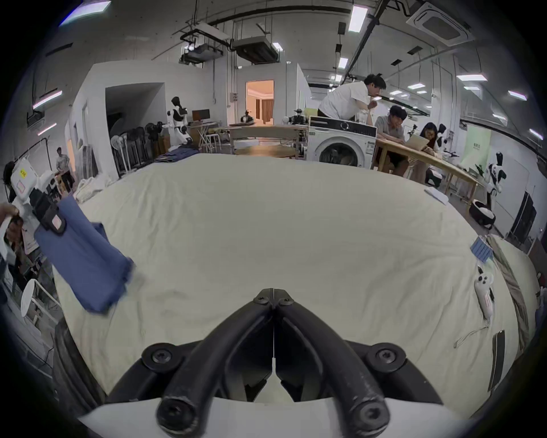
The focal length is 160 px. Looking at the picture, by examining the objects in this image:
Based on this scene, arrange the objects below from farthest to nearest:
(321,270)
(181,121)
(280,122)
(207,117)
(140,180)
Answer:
(280,122)
(207,117)
(181,121)
(140,180)
(321,270)

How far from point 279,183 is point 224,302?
453 mm

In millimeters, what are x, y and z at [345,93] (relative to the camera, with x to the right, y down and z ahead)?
(780, -1364, 1302)

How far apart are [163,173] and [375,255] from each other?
949mm

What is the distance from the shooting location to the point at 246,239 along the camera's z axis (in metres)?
0.327

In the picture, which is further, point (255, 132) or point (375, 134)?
point (255, 132)

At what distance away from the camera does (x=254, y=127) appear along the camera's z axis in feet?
4.478

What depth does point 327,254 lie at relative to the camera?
296 millimetres

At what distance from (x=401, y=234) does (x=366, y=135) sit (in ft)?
3.708

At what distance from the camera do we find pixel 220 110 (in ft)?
16.109

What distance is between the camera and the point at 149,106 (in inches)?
129.57

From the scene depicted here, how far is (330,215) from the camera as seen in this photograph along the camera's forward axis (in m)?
0.410

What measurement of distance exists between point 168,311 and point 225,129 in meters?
1.638

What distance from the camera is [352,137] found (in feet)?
3.705

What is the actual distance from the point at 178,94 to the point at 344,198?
5.771 metres

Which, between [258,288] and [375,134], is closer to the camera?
[258,288]

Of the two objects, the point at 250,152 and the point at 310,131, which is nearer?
the point at 310,131

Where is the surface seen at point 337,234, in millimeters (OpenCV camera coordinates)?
(143, 34, 345)

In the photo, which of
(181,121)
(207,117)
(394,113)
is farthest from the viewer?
(207,117)

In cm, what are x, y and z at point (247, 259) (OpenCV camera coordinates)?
(-4.7, 7.3, 28.4)

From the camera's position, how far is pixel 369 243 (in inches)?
12.51

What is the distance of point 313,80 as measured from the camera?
572.8 centimetres

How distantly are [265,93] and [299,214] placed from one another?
6769mm
